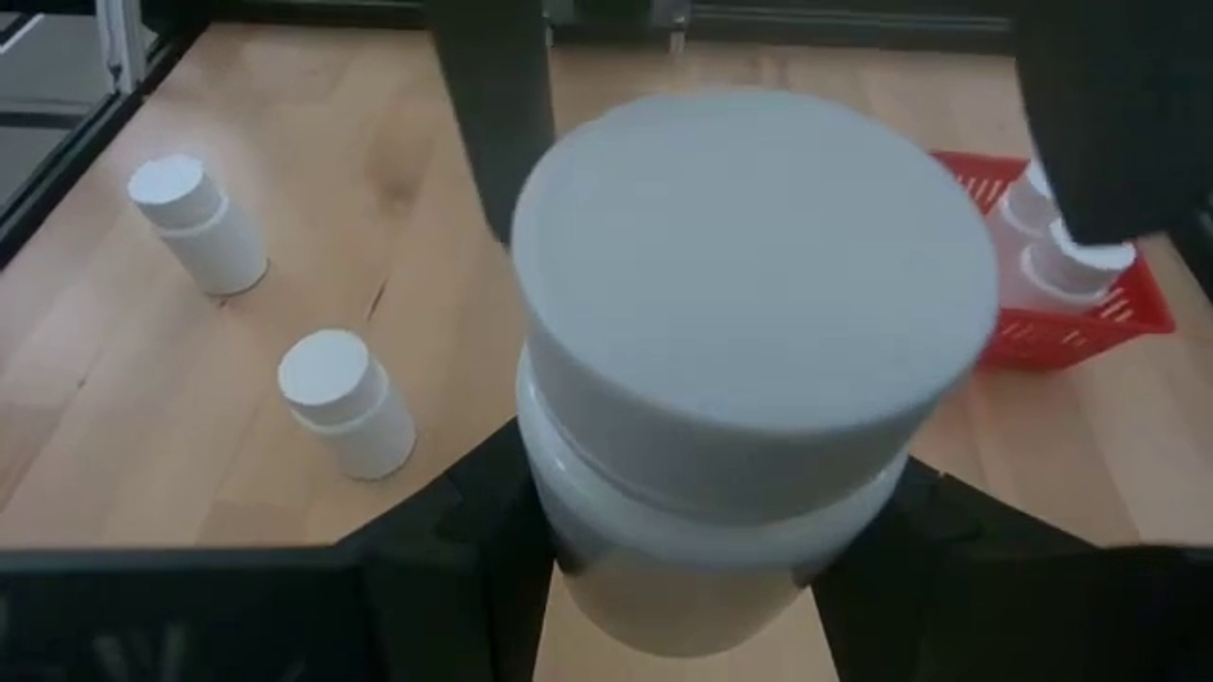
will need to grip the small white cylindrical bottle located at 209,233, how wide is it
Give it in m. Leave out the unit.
0.039
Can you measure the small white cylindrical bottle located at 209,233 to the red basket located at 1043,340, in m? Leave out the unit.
0.432
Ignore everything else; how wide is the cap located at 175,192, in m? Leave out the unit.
0.036
